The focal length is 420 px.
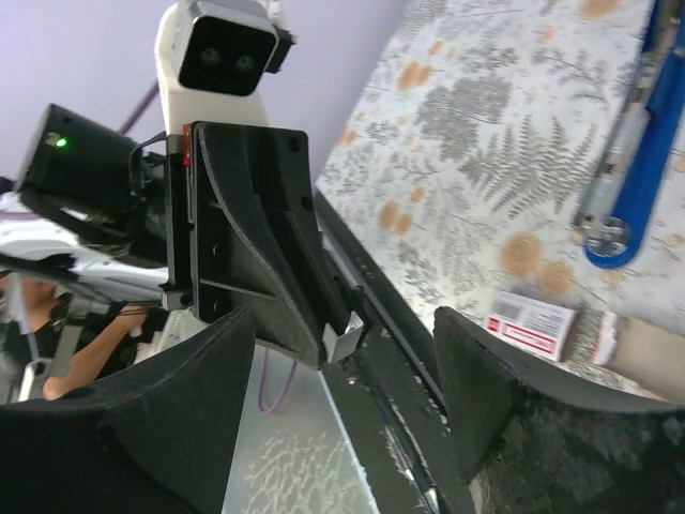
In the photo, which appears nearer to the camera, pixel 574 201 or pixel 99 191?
pixel 99 191

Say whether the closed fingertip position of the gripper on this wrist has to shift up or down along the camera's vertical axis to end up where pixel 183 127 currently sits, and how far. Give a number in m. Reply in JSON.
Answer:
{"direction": "up", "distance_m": 0.083}

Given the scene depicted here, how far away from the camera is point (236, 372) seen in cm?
12.0

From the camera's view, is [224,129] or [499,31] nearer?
[224,129]

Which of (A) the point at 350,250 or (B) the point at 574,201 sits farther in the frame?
(A) the point at 350,250

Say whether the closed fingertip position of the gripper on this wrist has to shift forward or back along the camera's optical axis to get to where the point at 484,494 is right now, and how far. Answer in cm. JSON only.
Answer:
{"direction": "back", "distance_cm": 5.6}

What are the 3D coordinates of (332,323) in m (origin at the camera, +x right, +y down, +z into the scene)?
(-0.006, 0.027, 0.184)

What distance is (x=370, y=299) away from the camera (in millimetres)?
526

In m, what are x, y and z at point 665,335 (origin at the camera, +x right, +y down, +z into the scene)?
(0.196, 0.045, 0.254)

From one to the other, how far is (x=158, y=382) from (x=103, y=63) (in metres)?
0.712

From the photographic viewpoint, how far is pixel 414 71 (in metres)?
0.596

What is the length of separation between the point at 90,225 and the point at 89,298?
618mm

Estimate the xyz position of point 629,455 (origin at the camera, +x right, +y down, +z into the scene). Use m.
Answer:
(0.034, 0.023, 0.050)

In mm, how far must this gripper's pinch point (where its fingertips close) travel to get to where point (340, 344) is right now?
33

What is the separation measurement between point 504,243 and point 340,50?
51.5cm

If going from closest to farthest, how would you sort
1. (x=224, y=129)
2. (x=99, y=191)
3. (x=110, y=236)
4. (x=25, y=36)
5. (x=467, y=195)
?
(x=224, y=129), (x=99, y=191), (x=110, y=236), (x=467, y=195), (x=25, y=36)

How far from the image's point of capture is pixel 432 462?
37.3 centimetres

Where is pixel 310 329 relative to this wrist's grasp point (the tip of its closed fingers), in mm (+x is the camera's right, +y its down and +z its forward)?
(-14, 9, 23)

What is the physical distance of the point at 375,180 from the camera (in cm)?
59.6

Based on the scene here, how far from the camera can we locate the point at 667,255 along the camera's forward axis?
0.267 m

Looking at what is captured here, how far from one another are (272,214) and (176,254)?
0.054 m

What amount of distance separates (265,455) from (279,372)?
0.406 ft

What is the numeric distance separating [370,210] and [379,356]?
20.9 centimetres

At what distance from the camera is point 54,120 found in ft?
0.729

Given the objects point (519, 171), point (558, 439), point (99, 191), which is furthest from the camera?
point (519, 171)

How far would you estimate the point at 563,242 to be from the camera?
1.081ft

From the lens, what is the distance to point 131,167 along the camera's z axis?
24.5 cm
